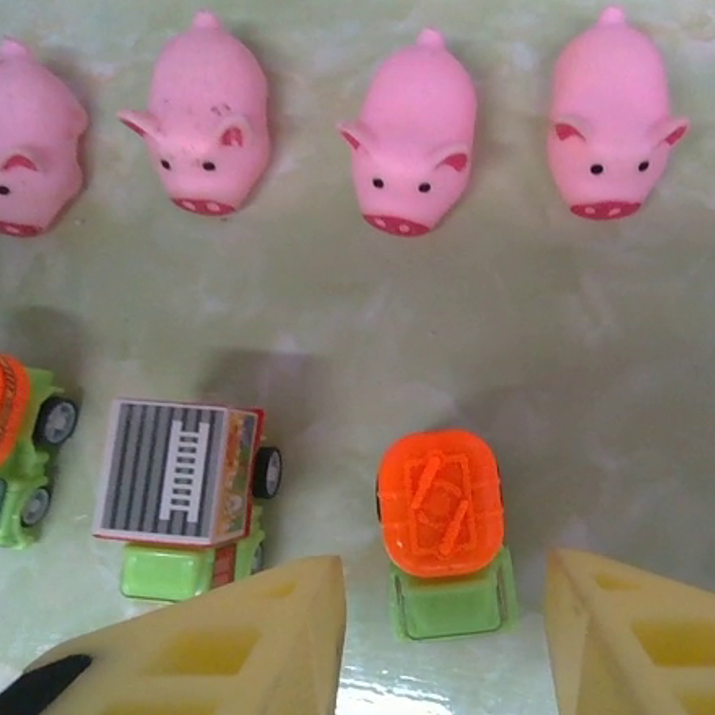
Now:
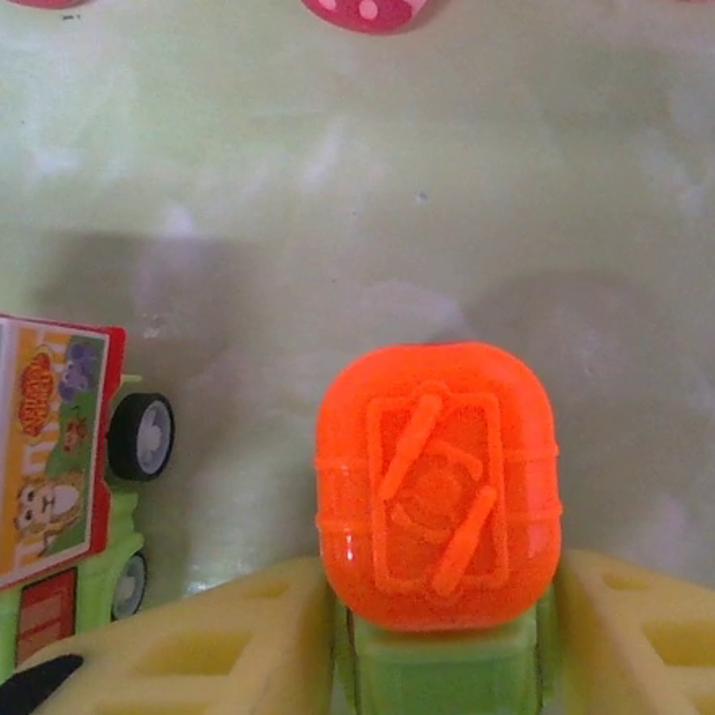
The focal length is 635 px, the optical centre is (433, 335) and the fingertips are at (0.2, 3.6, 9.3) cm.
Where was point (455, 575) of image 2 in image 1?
[449, 544]
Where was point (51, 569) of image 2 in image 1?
[228, 541]
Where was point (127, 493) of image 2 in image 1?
[257, 505]
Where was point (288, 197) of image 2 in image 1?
[353, 330]
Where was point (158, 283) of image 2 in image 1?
[273, 380]
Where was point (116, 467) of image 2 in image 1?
[254, 489]
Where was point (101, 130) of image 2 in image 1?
[242, 288]
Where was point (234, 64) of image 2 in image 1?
[323, 250]
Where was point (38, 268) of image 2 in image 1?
[200, 370]
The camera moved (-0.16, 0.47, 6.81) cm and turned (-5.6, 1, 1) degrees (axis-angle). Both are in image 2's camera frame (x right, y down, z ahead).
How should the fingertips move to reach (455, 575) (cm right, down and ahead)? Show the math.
Match in image 1: (449, 544)
Lens distortion: small
Without the rotation = (449, 544) rotated by (5.6, -1, -1) degrees = (441, 477)
Parallax in y = 477 - 575 = -98 px
Pixels from centre = 477 - 335 = 142 px
Depth = (focal length × move down - pixels from centre × move ahead) / parallax = (635 × 0.47 - 142 × 6.81) / (-98) = (298.45 - 967.02) / (-98) = -668.57 / (-98) = 6.8 cm
Right of the camera = (x - centre x) × depth / focal length = (455 - 433) × 6.8 / 635 = 0.2 cm
Down from the camera = (y - centre y) × depth / focal length = (575 - 335) × 6.8 / 635 = 2.6 cm
Offset = (right, down, depth) - fingertips = (0.2, 2.6, 6.8) - (0.2, 3.6, 9.3) = (0.0, -1.0, -2.5) cm
Between the fingers? no
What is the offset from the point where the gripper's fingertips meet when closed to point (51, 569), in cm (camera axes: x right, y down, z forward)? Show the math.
Match in image 1: (228, 541)
Lens distortion: small
Without the rotation = (228, 541) rotated by (5.6, -1, -1) degrees = (224, 479)
Parallax in x = 224 - 51 = 173 px
Pixels from centre = 224 - 433 = -209 px
Depth = (focal length × move right - pixels from centre × move ahead) / parallax = (635 × (-0.16) - (-209) × 6.81) / 173 = (-101.6 - (-1423.29)) / 173 = 1321.69 / 173 = 7.6 cm
Right of the camera = (x - centre x) × depth / focal length = (51 - 433) × 7.6 / 635 = -4.6 cm
Down from the camera = (y - centre y) × depth / focal length = (569 - 335) × 7.6 / 635 = 2.8 cm
Offset = (right, down, depth) - fingertips = (-4.6, 2.8, 7.6) - (0.2, 3.6, 9.3) = (-4.8, -0.8, -1.7) cm
Between the fingers? maybe
